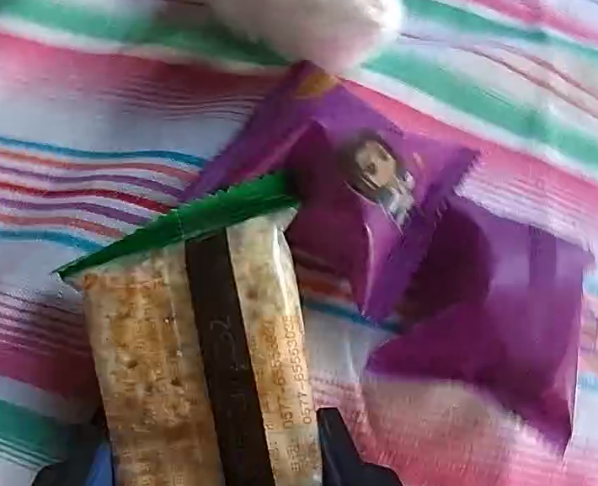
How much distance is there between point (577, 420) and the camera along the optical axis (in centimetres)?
14.2

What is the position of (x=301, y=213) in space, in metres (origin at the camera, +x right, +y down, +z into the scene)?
(0.001, -0.008, 0.133)

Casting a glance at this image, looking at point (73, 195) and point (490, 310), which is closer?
point (490, 310)

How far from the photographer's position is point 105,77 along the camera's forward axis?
16.3cm

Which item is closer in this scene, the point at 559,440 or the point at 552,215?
the point at 559,440

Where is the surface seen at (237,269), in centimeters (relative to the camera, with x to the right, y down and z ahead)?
(-1.3, 0.6, 11.1)

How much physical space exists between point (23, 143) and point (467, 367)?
15.0 cm

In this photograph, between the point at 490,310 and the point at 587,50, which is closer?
the point at 490,310

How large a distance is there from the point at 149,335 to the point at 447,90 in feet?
0.44

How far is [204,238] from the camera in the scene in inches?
4.47

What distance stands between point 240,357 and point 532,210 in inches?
4.59

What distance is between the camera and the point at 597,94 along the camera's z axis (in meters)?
0.19

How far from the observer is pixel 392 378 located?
0.14 meters

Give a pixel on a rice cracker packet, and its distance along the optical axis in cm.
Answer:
(210, 421), 10.1 cm

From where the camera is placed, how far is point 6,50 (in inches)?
6.38

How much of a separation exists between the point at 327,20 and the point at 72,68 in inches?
3.51

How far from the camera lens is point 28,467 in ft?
0.38

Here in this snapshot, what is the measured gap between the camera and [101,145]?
0.503ft
